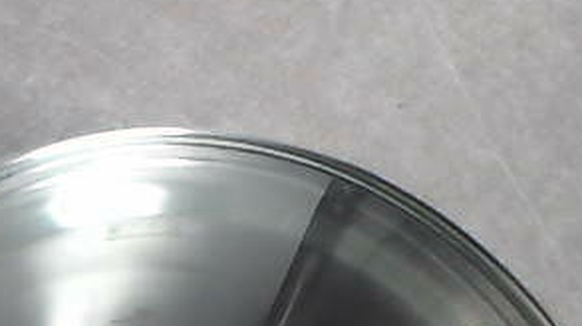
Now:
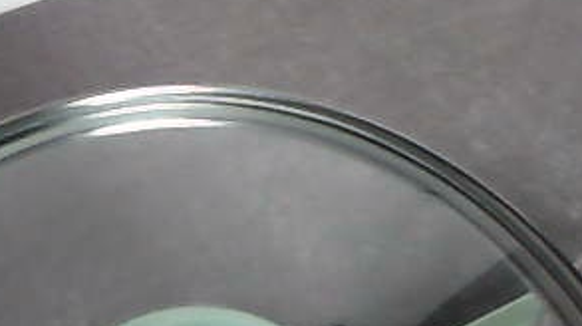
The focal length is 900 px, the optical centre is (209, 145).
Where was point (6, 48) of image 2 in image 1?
out of view
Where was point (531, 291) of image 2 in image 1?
moved
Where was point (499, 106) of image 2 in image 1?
out of view
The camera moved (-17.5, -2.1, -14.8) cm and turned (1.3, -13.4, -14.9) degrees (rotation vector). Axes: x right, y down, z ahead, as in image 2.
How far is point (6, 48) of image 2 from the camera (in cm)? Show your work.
Same point in image 1: out of view, so can't triangulate
Estimated depth ≈ 55.5 cm
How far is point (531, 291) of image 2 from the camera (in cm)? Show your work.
Same point in image 1: it moved, so can't triangulate
Estimated depth ≈ 16.0 cm
